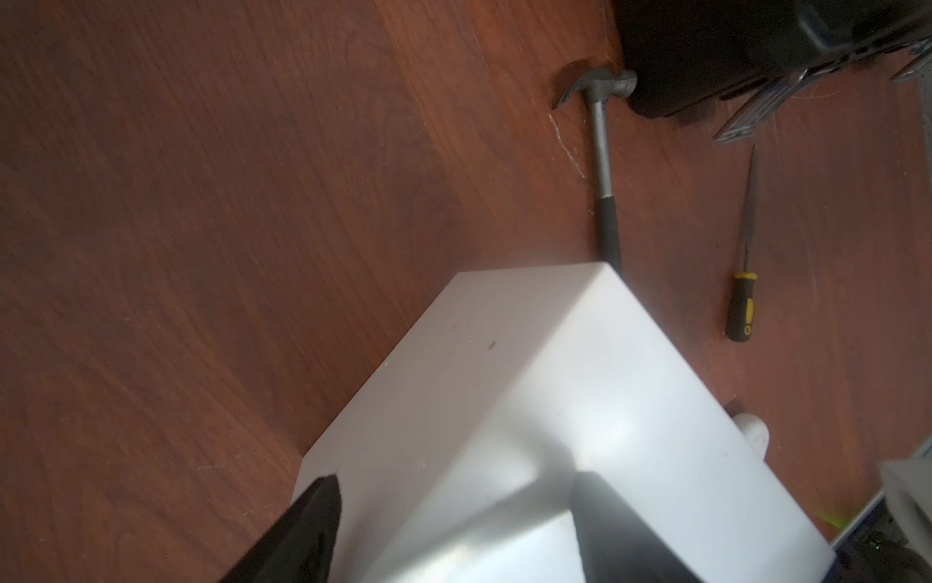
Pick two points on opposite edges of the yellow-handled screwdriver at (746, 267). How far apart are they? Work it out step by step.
True size ≈ 14.6 cm
Edges: (737, 341), (757, 184)
Apparent size = √((757 - 737)² + (341 - 184)²) = 158 px
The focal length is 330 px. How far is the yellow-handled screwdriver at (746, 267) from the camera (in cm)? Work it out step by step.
Distance = focal length · true size / apparent size = 330 · 14.6 / 158 = 30.5 cm
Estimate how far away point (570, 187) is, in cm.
25.8
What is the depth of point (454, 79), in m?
0.225
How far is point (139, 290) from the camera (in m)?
0.178
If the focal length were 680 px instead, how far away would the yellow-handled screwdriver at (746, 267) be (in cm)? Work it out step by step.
Distance = focal length · true size / apparent size = 680 · 14.6 / 158 = 62.8 cm
